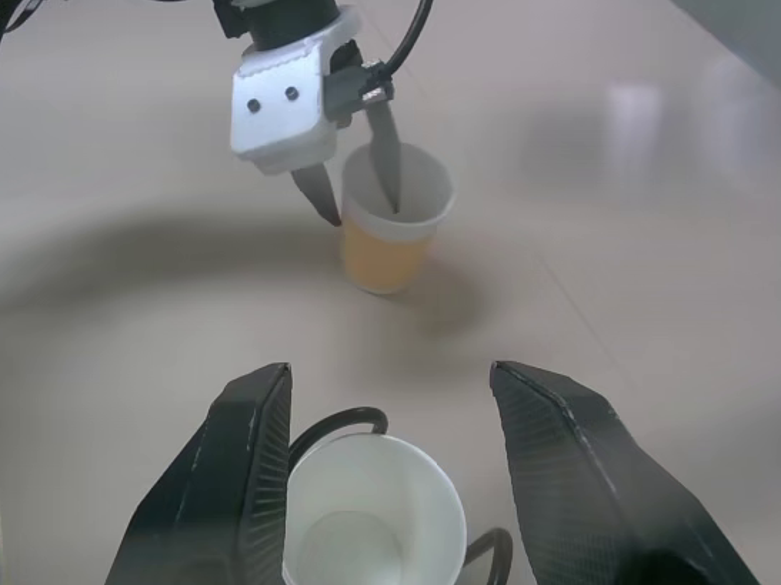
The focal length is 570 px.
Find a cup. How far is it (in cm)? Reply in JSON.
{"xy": [384, 241], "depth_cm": 35.5}
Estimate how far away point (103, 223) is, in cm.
41.8
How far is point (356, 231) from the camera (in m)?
0.36
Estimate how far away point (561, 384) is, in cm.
8.4
